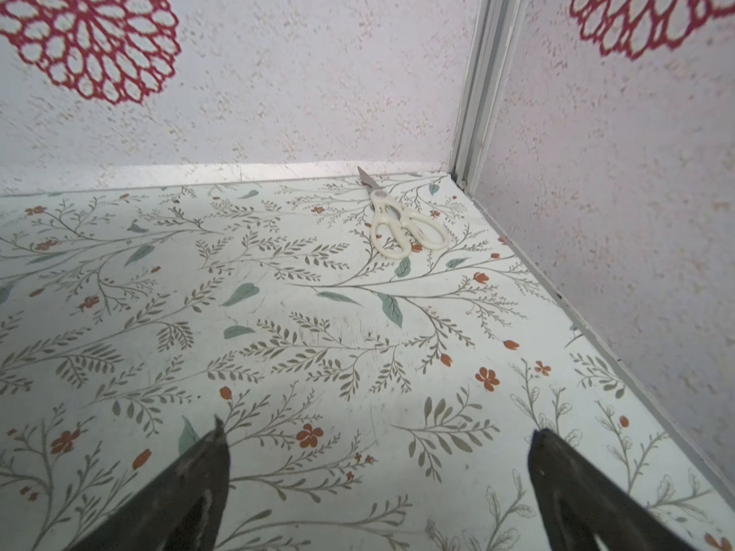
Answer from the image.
Operator: Where along the depth axis is pixel (545, 385), counting from the camera? Use centimeters.
Robot: About 22.9 cm from the camera.
Operator: distance from camera to pixel (12, 448)? Use centimeters.
Robot: The camera is 19.0 cm from pixel (12, 448).
Operator: How far is pixel (705, 488) from me, looking through this camera? Use centimeters.
Robot: It's roughly 18.3 cm from the lens.
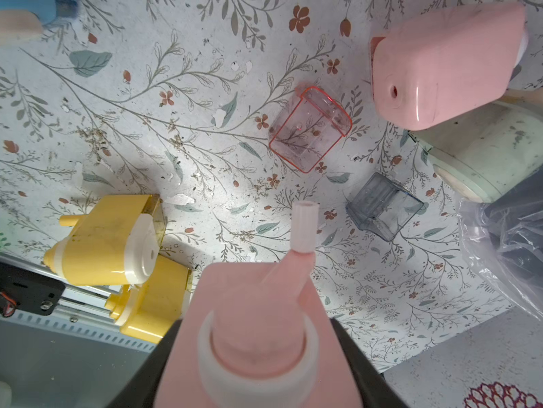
Operator: Where along the depth axis is pixel (47, 219), counting from the camera? Use centimeters.
Robot: About 24.2 cm from the camera.
Operator: distance from camera to pixel (303, 77)? Use centimeters.
Robot: The camera is 20.4 cm from pixel (303, 77).
Operator: How far is pixel (418, 157) from me, looking through this camera? Use centimeters.
Robot: It's roughly 27.0 cm from the lens.
